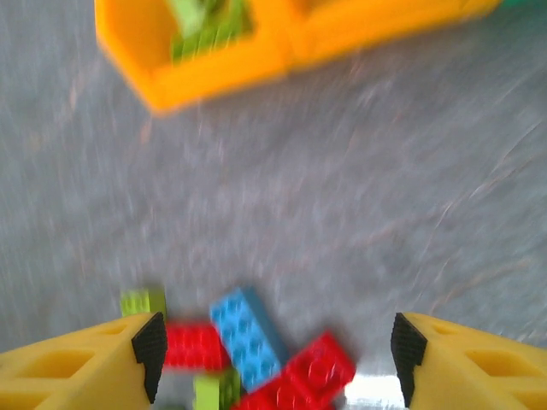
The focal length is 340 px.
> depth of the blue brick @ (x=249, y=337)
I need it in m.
0.237 m
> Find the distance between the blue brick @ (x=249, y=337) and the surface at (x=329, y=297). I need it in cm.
6.4 cm
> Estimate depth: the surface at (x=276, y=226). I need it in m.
0.253 m
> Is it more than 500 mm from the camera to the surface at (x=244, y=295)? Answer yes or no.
no
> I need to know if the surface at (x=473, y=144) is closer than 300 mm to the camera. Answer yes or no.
yes
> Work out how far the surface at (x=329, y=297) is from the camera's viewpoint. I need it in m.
0.235 m
